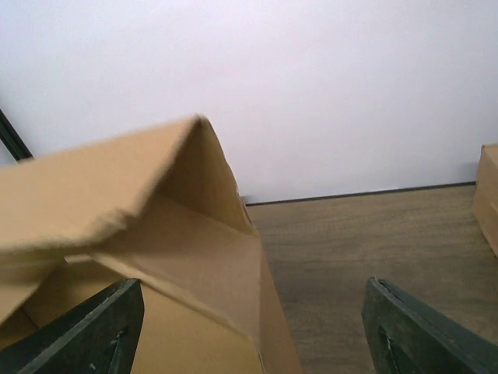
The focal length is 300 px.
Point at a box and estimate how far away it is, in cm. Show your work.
Position in the image: (485, 208)
Edge pixels: (485, 145), (485, 237)
Apparent span = 237 - 145 = 92 px
True span: about 12.7 cm
Depth = focal length * true span / apparent span = 300 * 12.7 / 92 = 41.4 cm
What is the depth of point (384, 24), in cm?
45.9
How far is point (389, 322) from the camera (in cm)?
8.3
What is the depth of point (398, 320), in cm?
7.8
